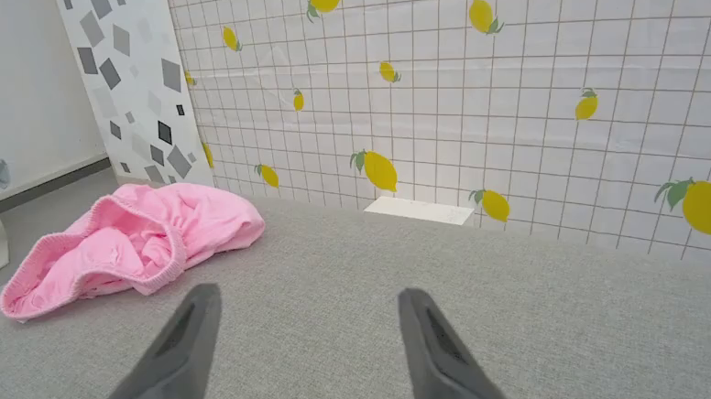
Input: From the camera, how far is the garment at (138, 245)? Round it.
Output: The depth is 0.42 meters.
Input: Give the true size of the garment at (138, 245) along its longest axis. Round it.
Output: Maybe 0.23 meters.
